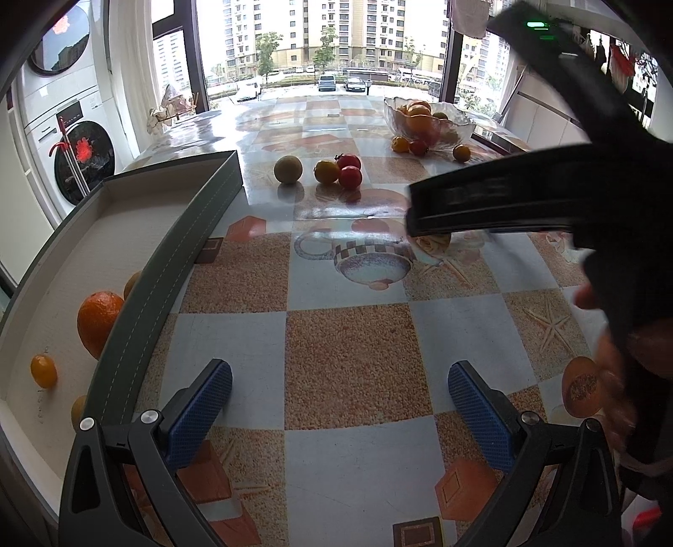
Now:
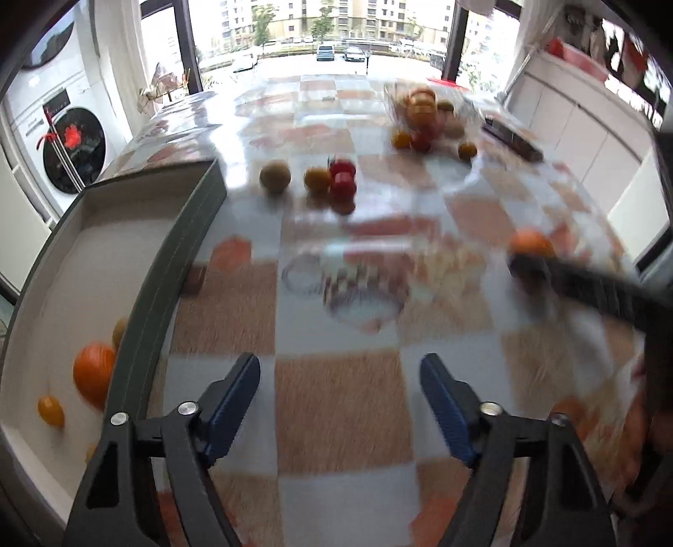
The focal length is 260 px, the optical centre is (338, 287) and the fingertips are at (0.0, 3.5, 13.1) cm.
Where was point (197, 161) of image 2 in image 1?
[216, 152]
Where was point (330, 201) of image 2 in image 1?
[338, 190]
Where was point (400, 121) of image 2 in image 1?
[400, 130]
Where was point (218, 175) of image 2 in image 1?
[236, 165]
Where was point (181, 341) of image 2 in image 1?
[192, 301]
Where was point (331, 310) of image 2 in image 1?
[341, 271]
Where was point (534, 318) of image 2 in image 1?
[537, 282]
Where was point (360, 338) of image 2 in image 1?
[370, 294]
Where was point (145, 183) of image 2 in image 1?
[163, 175]
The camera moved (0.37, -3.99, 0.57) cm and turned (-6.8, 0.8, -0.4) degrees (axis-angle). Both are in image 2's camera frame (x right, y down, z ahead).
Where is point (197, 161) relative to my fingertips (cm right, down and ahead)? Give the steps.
In image 1: (216, 152)
Lens distortion: too large to triangulate
Depth ≈ 16.8 cm
Right of the camera ≈ -11.3 cm
Down from the camera ≈ -10.1 cm
Offset = (right, down, depth) − fingertips = (-11.3, -10.1, 16.8) − (0.0, 3.5, 13.1) = (-11.3, -13.6, 3.7) cm
Would closing now pinch that exact spot? no
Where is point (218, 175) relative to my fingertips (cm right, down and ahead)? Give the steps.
In image 1: (236, 165)
Lens distortion: too large to triangulate
Depth ≈ 17.1 cm
Right of the camera ≈ -9.2 cm
Down from the camera ≈ -8.6 cm
Offset = (right, down, depth) − fingertips = (-9.2, -8.6, 17.1) − (0.0, 3.5, 13.1) = (-9.2, -12.1, 4.0) cm
Would closing now pinch that exact spot? no
